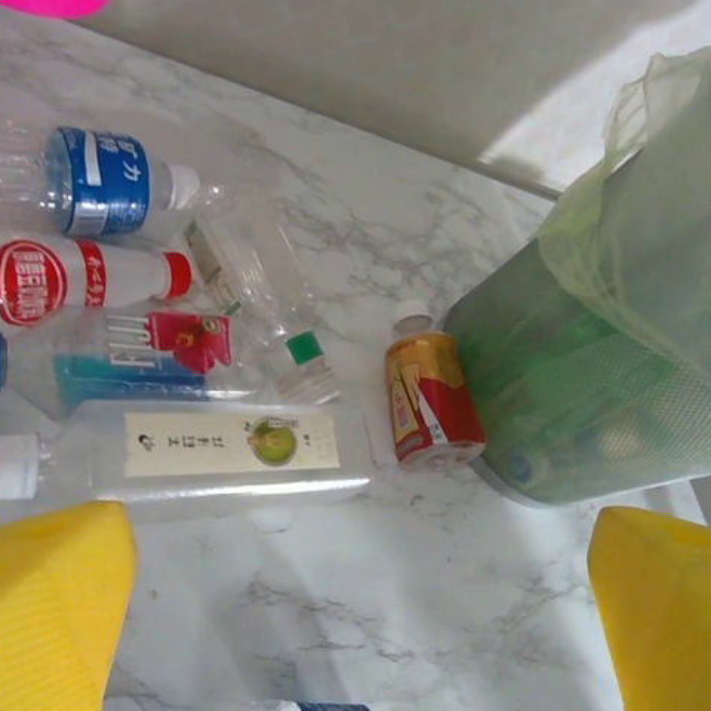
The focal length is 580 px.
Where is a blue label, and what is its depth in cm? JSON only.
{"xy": [110, 169], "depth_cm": 34.4}
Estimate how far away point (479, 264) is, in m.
0.626
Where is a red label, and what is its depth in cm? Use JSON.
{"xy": [30, 285], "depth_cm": 29.9}
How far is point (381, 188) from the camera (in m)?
0.588
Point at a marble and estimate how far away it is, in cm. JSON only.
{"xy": [433, 593], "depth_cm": 41.1}
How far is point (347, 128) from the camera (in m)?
0.603
